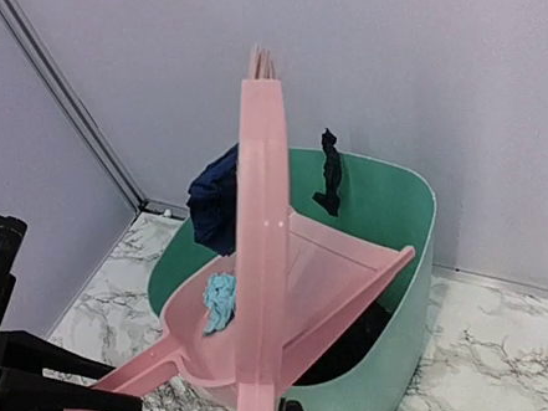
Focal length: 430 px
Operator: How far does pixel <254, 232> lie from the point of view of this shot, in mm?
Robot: 78 millimeters.
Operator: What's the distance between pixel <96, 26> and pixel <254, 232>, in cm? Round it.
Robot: 59 centimeters.
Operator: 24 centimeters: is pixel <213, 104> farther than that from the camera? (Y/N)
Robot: Y.
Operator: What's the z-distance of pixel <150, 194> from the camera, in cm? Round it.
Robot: 86 centimeters.
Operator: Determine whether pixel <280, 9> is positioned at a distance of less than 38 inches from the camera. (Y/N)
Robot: Y.
